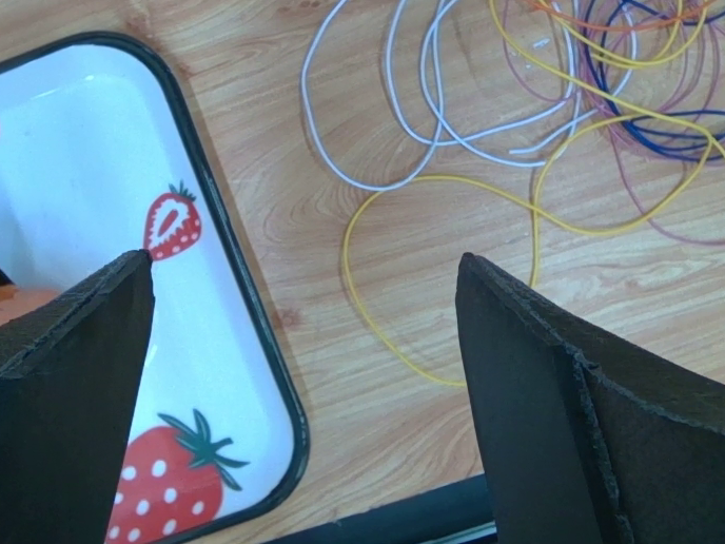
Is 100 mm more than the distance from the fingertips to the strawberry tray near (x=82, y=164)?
No.
